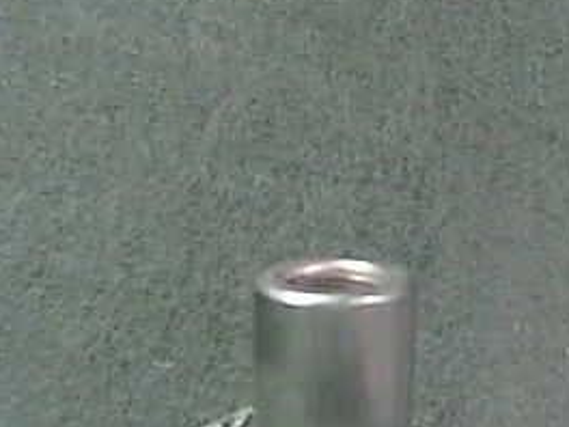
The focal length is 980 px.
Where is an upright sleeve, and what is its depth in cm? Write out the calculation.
Pixel: (332, 361)
Endpoints: (253, 422), (410, 422)
Span in the image = 410 - 253 = 157 px
True span ≈ 2.0 cm
Distance = focal length · true span / span in the image = 980 · 2.0 / 157 = 12.5 cm
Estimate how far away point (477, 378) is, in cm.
20.5
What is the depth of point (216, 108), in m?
0.220
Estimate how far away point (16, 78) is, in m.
0.212
